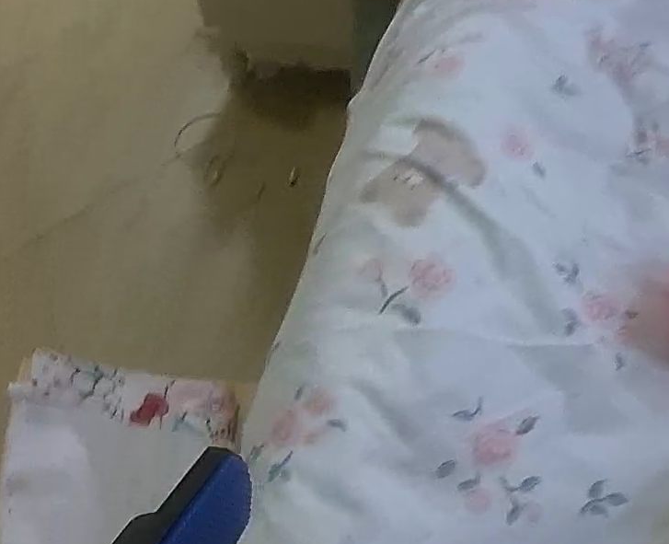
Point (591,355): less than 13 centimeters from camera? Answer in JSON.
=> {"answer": false}
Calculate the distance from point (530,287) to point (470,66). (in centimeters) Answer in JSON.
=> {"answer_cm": 13.9}
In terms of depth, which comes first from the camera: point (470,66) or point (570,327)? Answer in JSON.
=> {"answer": "point (570,327)"}
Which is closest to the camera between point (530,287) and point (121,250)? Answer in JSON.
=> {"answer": "point (530,287)"}
